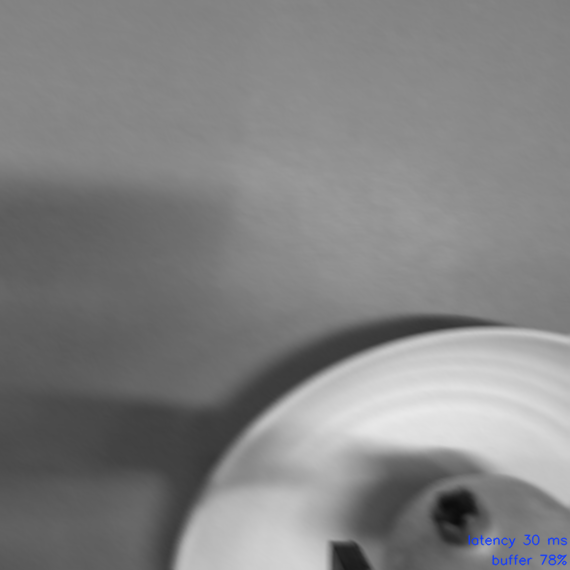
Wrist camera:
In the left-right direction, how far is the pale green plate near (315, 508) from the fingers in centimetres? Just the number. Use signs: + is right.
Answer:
5.8
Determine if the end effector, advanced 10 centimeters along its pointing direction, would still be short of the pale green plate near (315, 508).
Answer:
No.
